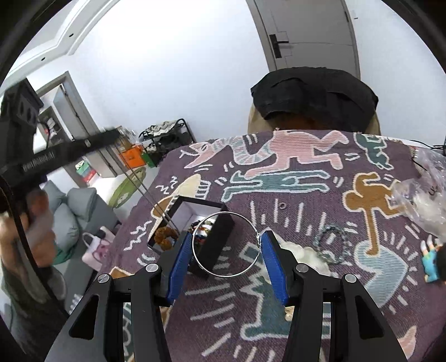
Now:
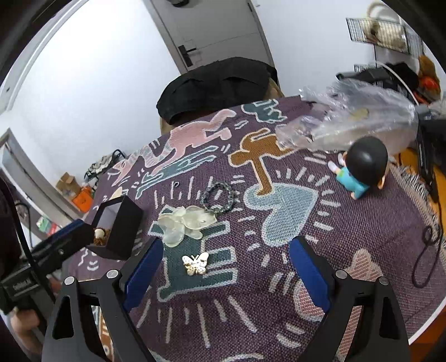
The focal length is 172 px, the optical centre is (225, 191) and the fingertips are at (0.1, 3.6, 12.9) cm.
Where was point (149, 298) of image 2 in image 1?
[230, 331]
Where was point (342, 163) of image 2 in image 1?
[429, 246]
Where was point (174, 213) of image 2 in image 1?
[294, 251]
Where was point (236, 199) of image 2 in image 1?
[348, 251]
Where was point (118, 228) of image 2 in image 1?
[209, 243]
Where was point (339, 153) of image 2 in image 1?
[430, 234]
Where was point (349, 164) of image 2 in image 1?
[438, 255]
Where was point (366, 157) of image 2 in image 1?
out of view
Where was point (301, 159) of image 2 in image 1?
[403, 226]
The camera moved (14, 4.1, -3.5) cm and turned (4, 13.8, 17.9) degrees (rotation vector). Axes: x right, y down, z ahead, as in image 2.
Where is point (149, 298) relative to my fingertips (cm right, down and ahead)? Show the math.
Same point in image 1: (230, 331)
Lens distortion: too large to triangulate
Depth by eye ≈ 20.5 cm
Right of the camera ≈ -11.5 cm
Down from the camera ≈ 16.1 cm
From the fingertips = (right, down, depth) - fingertips = (-11.5, 16.1, 20.5) - (0.1, 3.6, 12.9) = (-11.6, 12.5, 7.6) cm
Would the fingertips close on that exact spot? no
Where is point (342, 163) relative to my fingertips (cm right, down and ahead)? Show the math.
Same point in image 1: (429, 246)
Lens distortion: too large to triangulate
Depth by eye ≈ 23.1 cm
Right of the camera ≈ 19.0 cm
Down from the camera ≈ -4.6 cm
From the fingertips = (right, down, depth) - fingertips = (19.0, -4.6, 23.1) - (0.1, 3.6, 12.9) = (18.9, -8.2, 10.2) cm
Would the fingertips close on that exact spot? no
